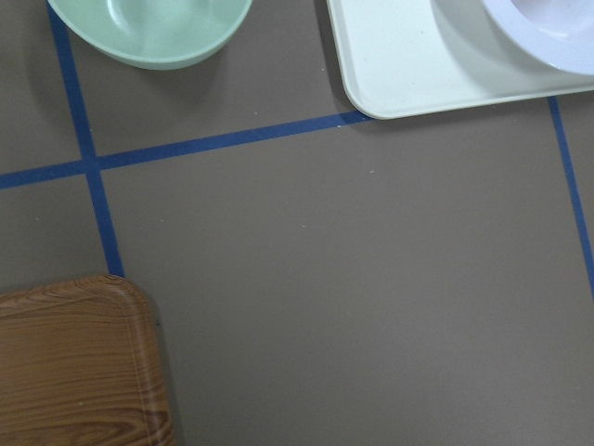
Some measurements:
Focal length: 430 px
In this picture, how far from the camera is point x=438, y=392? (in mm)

approx. 360 mm

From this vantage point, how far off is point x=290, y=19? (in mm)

approx. 348 mm

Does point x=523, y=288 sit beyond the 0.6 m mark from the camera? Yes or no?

no

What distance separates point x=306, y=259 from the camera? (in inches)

approx. 13.5 in

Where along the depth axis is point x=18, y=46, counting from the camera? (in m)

approx. 0.304 m

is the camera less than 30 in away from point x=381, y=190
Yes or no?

yes

